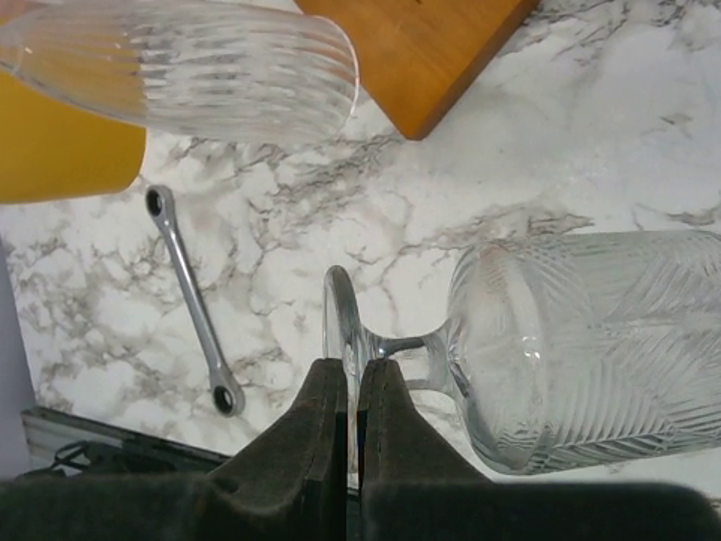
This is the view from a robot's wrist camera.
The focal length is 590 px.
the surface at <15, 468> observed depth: 89 centimeters
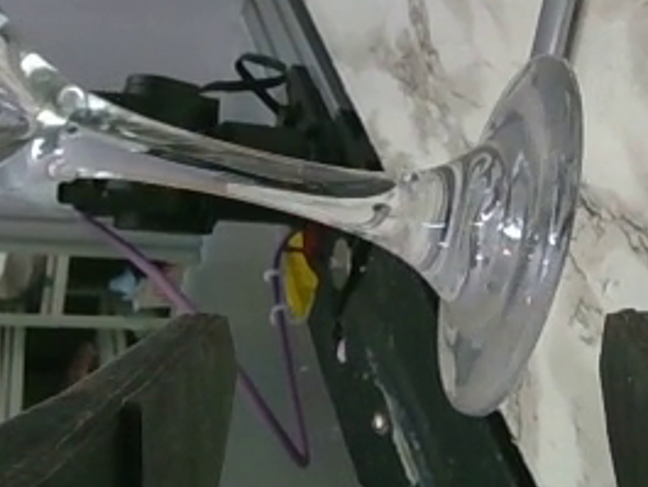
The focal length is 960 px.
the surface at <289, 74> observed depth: 68 centimeters
